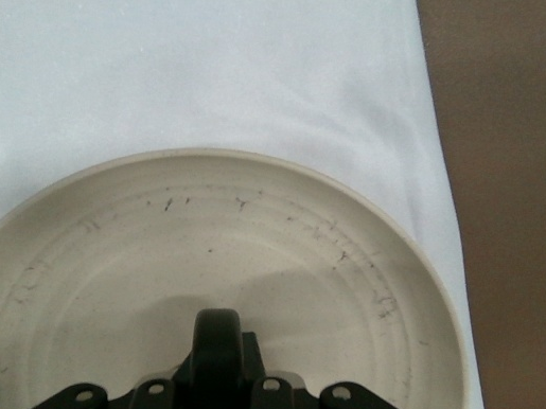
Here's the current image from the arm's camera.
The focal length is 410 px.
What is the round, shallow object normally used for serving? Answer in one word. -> Food
In the actual world, the spot at pixel (284, 153) is how far from the spot at pixel (9, 177)? -> 0.118 metres
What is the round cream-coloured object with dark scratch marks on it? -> A plate
Using depth, how far is the spot at pixel (287, 282) from the spot at pixel (478, 264)? -> 0.099 metres
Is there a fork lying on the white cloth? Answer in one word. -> No
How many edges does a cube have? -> 12 edges
Straight-line distance, the gray plate located at (337, 267) to the spot at pixel (545, 172)? -> 0.114 metres
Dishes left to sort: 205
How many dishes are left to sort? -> 205 dishes
